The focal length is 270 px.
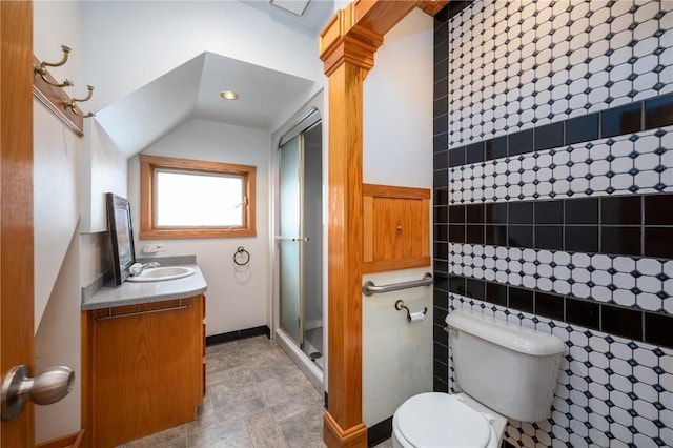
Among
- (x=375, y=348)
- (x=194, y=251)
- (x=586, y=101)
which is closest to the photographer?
(x=586, y=101)

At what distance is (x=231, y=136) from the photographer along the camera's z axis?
2.73 m

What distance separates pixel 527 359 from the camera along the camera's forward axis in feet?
3.62

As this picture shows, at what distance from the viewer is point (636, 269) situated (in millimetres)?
988

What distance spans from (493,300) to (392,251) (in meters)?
0.57

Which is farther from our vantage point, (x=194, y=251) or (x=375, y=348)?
(x=194, y=251)

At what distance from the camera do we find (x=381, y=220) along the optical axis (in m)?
1.50

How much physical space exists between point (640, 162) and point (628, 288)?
0.46 m

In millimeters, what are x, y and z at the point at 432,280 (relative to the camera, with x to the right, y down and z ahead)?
(590, 345, 1671)

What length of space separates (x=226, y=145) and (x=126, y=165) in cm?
84

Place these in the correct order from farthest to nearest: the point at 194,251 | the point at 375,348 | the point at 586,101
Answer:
the point at 194,251 → the point at 375,348 → the point at 586,101

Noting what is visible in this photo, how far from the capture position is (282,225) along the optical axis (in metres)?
2.66

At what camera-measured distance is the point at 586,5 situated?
1.11m

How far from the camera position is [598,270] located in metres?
1.07

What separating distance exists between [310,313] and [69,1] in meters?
2.38

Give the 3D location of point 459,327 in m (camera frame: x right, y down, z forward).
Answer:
(0.60, 0.51, 1.33)

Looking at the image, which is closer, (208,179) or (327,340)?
(327,340)

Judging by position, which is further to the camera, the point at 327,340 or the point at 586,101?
the point at 327,340

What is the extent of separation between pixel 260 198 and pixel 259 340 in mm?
1470

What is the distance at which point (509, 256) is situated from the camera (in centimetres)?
135

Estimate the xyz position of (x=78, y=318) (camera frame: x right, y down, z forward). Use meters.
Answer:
(-1.28, 0.47, 1.35)

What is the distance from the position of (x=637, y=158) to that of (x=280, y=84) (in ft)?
6.30

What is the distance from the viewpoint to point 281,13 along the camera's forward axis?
5.70 feet
